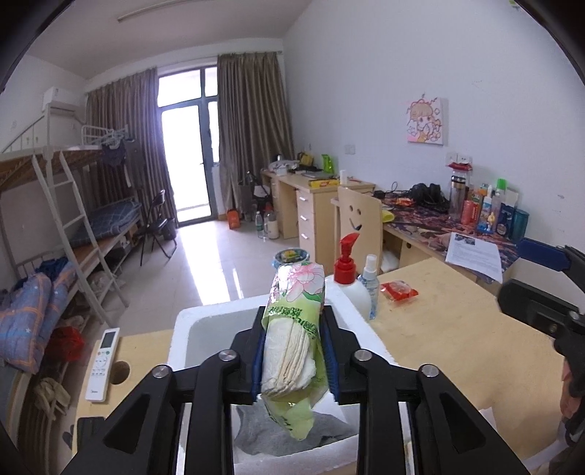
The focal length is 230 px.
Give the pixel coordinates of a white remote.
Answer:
[103, 360]

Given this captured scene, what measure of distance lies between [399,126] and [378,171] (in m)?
0.425

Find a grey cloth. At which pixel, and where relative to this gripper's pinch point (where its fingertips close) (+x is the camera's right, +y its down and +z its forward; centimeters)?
(322, 435), offset (3.0, 15.5, 4.9)

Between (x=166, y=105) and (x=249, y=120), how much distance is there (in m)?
1.379

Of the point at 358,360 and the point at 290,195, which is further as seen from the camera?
the point at 290,195

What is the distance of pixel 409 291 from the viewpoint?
1.383 ft

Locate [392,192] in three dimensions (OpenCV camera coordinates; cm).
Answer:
(61.2, -39.2, 127.9)

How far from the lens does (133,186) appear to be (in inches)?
94.46

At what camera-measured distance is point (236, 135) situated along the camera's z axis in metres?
2.915

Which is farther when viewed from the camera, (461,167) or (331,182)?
(331,182)

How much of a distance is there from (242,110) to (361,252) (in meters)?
2.967

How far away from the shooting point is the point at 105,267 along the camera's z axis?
1.352 meters

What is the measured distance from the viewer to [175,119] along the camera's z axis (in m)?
2.646

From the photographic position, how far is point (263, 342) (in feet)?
0.289

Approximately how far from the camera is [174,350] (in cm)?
16.1

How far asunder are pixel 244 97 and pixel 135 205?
7.390ft

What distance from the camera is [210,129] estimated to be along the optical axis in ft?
9.544

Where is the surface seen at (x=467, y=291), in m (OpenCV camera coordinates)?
(0.425, 0.091, 0.429)
